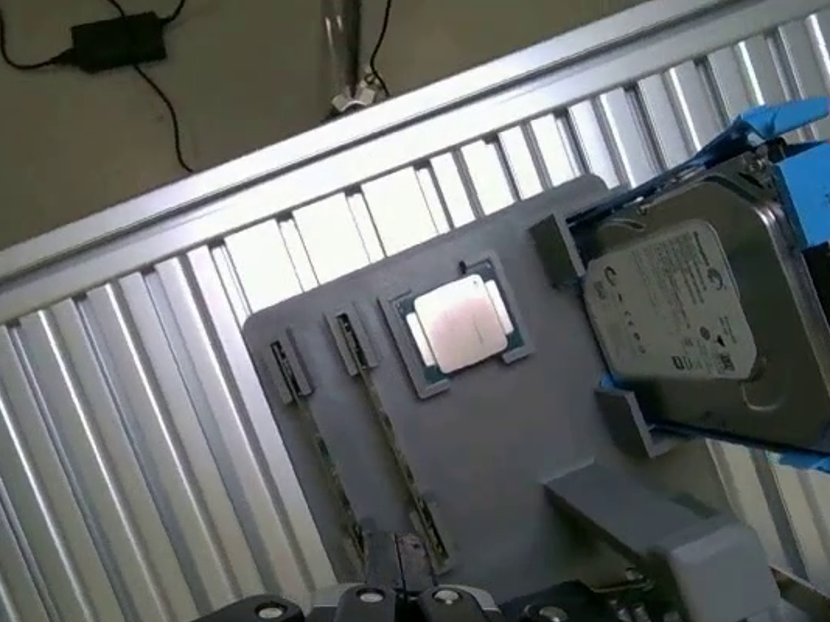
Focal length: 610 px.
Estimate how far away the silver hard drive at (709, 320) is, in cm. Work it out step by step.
Physical size ≈ 9.8 cm
Edges: (671, 187), (743, 437)
Size in pixels = √((743 - 671)² + (437 - 187)²) = 260 px
Distance = focal length × physical size / size in pixels = 610 × 9.8 / 260 = 23.0 cm
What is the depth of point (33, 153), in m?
1.19
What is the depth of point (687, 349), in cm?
24.2
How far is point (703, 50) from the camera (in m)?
0.33
